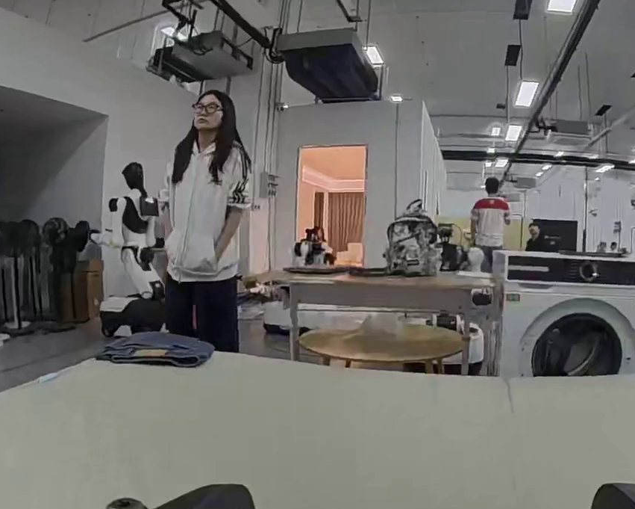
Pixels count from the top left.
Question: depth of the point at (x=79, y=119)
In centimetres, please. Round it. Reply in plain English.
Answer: The point at (x=79, y=119) has a depth from the camera of 467 centimetres.

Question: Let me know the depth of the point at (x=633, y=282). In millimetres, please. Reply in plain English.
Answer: From the viewpoint of this photo, the point at (x=633, y=282) is 1196 millimetres away.

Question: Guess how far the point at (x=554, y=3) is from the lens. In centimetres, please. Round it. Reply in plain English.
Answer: Measured from the camera, the point at (x=554, y=3) is 345 centimetres away.

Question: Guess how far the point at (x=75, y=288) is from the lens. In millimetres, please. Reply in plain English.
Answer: The camera is separated from the point at (x=75, y=288) by 4383 millimetres.

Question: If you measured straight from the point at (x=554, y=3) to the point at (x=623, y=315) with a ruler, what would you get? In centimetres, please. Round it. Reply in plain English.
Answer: The point at (x=623, y=315) lies at a distance from the point at (x=554, y=3) of about 385 centimetres.

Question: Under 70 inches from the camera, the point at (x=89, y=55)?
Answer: Nope.

